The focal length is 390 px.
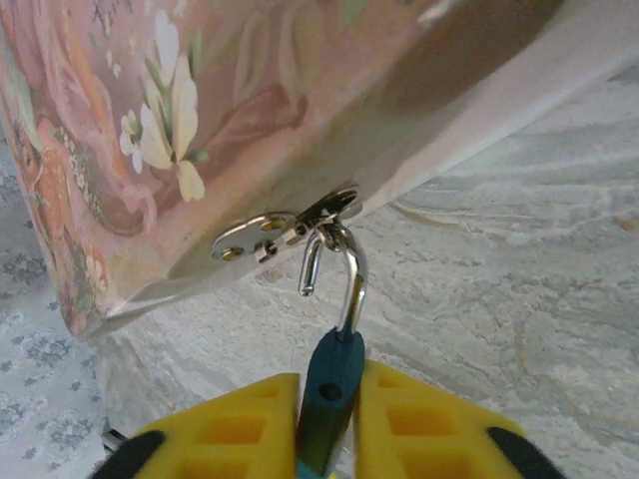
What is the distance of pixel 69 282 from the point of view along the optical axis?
138mm

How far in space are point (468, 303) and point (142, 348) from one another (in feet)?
1.05

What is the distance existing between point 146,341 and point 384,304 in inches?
10.57

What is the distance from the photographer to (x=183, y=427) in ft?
0.22

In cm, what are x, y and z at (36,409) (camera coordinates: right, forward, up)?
(-37.2, 50.4, -22.2)

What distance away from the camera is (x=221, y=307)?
0.789ft

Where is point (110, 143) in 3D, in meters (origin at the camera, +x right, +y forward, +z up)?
(-0.051, 0.093, 0.023)

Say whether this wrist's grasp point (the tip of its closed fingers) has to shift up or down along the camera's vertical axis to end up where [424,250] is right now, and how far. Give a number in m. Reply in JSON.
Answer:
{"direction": "up", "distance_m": 0.032}

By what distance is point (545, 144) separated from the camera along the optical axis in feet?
0.34

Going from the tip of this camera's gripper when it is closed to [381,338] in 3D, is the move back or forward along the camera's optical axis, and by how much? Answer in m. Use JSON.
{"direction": "forward", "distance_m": 0.064}

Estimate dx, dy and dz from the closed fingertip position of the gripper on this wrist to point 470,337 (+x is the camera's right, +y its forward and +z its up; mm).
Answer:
(49, 37, 2)

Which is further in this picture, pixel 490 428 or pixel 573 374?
pixel 573 374

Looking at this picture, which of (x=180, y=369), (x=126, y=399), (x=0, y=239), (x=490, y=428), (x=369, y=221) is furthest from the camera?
(x=0, y=239)

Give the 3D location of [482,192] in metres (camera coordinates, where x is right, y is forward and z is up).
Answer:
(0.049, 0.118, 0.015)

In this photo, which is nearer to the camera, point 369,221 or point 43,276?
point 369,221

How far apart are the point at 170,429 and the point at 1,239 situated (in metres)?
0.59

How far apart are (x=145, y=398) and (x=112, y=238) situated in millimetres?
336

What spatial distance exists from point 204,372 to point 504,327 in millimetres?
219

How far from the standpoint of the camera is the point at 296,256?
18.3 centimetres

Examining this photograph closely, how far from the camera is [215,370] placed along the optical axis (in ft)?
0.86

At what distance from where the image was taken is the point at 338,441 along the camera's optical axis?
0.08 meters

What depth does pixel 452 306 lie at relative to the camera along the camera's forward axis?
0.436 feet

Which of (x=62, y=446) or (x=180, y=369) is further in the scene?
(x=62, y=446)

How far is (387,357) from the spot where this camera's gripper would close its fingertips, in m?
0.07

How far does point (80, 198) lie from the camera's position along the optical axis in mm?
114

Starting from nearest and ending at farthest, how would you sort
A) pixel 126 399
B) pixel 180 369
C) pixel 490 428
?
pixel 490 428 → pixel 180 369 → pixel 126 399
